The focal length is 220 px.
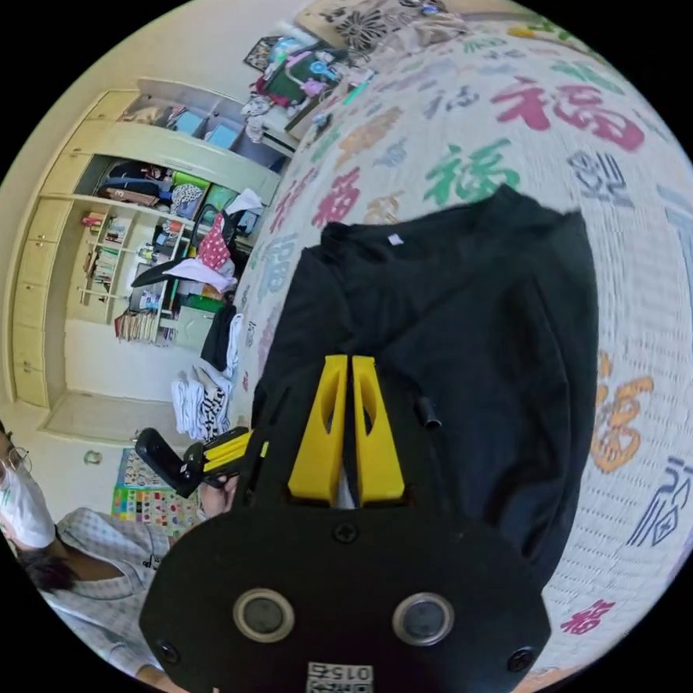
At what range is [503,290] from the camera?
11.1 cm

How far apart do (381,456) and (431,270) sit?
13.5 cm

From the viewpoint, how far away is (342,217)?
0.29 meters

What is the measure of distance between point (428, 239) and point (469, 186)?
0.07 meters

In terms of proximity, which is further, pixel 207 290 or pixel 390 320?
pixel 207 290

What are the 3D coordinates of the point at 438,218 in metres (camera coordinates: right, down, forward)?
(0.075, -0.107, 0.157)

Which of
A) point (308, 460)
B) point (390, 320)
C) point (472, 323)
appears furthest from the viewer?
point (390, 320)

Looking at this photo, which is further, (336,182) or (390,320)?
(336,182)

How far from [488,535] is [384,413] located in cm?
5.5

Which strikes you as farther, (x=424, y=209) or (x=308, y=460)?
(x=424, y=209)

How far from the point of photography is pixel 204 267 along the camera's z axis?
922 millimetres

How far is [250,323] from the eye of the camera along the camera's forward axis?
49.4 centimetres

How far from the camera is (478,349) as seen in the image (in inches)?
4.67

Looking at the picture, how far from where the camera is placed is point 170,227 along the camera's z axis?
142.5 cm

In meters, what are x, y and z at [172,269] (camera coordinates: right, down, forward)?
(-0.857, -0.395, 0.859)

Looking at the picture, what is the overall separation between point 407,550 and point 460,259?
159 millimetres

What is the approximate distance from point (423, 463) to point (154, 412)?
8.913 feet

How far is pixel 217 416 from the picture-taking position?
535 millimetres

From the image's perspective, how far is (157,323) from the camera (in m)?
1.54

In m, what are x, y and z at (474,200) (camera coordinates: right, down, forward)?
(0.104, -0.121, 0.140)

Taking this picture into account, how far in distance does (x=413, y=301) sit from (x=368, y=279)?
0.06 metres

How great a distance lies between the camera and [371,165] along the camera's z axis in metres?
0.26

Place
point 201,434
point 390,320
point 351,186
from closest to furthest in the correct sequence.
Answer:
1. point 390,320
2. point 351,186
3. point 201,434
